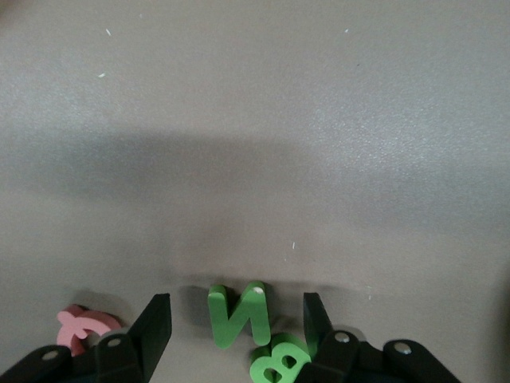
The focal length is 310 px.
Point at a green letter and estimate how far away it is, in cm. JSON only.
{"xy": [227, 322], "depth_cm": 15.5}
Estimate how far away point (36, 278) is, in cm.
16.4
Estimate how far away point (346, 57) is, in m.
0.145
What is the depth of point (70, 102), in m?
0.151
